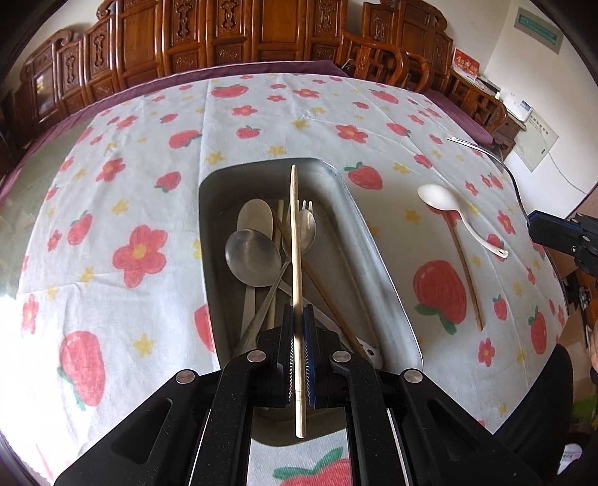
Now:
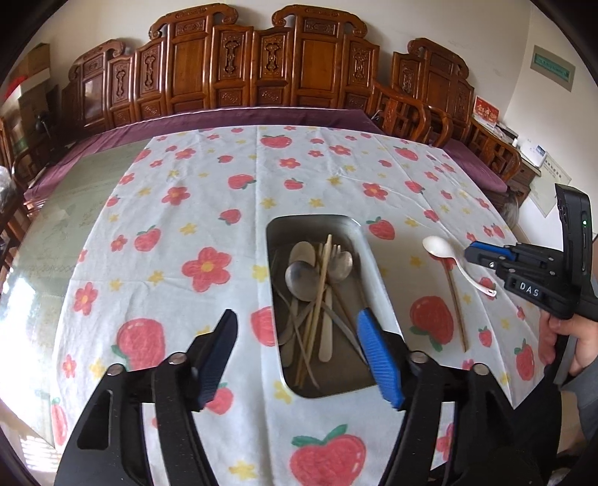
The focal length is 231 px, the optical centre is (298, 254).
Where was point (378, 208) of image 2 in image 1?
[357, 153]
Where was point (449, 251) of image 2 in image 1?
[451, 202]
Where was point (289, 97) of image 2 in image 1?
[249, 53]
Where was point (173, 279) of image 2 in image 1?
[104, 275]
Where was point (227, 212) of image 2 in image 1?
[164, 178]
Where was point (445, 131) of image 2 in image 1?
[425, 78]
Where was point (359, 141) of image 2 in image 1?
[329, 84]
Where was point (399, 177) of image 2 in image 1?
[379, 119]
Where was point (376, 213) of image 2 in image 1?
[356, 158]
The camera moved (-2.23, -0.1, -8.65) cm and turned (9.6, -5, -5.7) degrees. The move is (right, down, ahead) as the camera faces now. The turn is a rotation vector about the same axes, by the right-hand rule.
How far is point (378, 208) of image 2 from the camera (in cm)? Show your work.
In image 1: (357, 153)
Lens distortion: too large to triangulate
Depth ≈ 40.1 cm
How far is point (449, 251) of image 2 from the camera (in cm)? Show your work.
In image 1: (451, 202)
Lens distortion: too large to triangulate
Depth ≈ 32.8 cm
